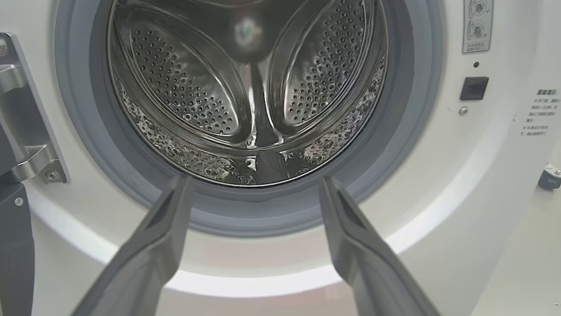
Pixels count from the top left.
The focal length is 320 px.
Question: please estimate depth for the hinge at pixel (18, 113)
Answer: 0.259 metres

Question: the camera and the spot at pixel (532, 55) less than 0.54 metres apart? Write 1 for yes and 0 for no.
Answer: 1

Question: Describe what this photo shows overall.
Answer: This is a close view of the front of a white washing machine with its round opening facing the camera. The shiny metal drum inside has many small holes and looks empty, and a grey rubber seal surrounds it. Grey gripper fingers point toward the machine from the bottom of the picture.

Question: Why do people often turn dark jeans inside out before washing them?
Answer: It helps keep the outside of the fabric from fading and wearing as quickly.

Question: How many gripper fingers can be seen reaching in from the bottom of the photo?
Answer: Two fingers.

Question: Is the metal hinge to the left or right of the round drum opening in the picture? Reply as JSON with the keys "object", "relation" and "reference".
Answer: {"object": "metal hinge", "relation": "left of", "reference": "round drum opening"}

